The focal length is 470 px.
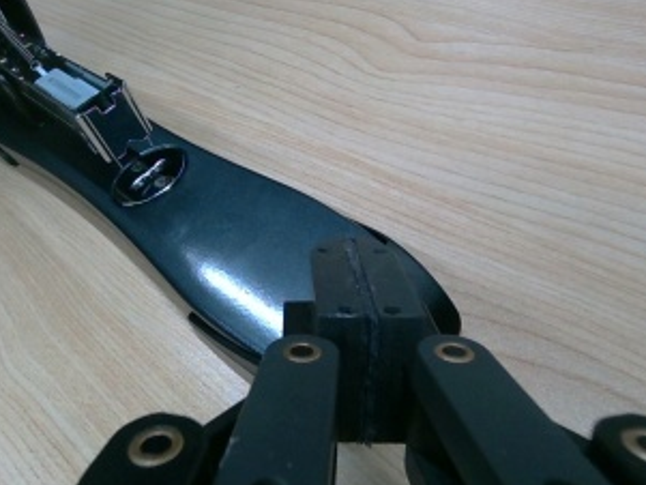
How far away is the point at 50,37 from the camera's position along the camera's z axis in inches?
10.84

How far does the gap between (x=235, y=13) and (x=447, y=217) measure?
0.581 ft

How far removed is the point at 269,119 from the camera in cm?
18.8

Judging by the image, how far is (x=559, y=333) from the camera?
0.383 ft

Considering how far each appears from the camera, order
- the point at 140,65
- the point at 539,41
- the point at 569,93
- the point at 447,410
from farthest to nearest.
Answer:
1. the point at 140,65
2. the point at 539,41
3. the point at 569,93
4. the point at 447,410

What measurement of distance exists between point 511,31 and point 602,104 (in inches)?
2.18

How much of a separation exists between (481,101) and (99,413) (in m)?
0.161

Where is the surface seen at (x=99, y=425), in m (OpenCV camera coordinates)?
(-0.060, 0.050, 0.123)

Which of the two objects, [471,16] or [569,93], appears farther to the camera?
[471,16]

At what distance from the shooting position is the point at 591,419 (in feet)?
0.342

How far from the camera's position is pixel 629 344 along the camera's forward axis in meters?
0.112

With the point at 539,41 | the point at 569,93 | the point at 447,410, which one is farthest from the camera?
the point at 539,41

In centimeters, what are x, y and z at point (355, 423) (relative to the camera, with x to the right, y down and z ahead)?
(0.5, 3.0, 7.6)

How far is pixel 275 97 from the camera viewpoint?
19.7cm

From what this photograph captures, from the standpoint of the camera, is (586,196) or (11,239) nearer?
(586,196)

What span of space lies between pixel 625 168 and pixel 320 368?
12.7 centimetres

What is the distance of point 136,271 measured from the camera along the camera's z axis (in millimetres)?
153

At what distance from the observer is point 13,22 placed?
7.73 inches

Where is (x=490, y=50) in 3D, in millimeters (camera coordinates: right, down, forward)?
(67, -77, 189)

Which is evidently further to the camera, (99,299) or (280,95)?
(280,95)

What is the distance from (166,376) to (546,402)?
9.7 cm

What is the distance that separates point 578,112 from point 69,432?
0.610 feet

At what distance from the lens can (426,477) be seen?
0.214 feet
